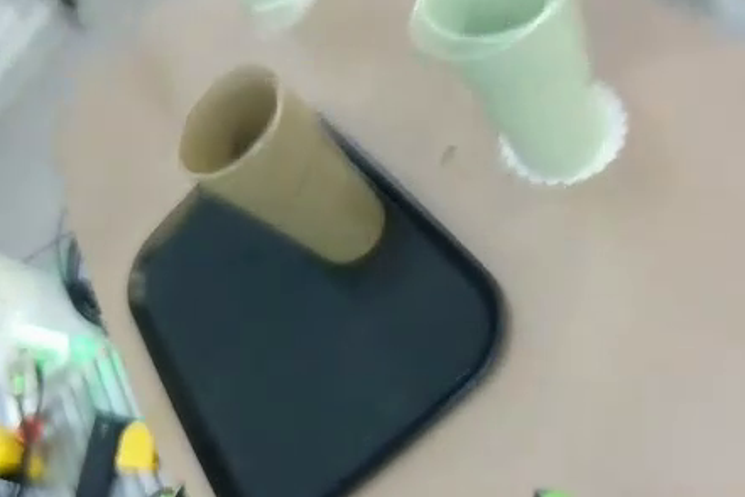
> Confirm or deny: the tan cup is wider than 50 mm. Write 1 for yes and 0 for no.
1
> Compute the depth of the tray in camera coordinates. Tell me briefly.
Roughly 466 mm from the viewpoint.
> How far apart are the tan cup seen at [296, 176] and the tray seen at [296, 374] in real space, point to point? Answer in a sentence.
I'd say 161 mm.
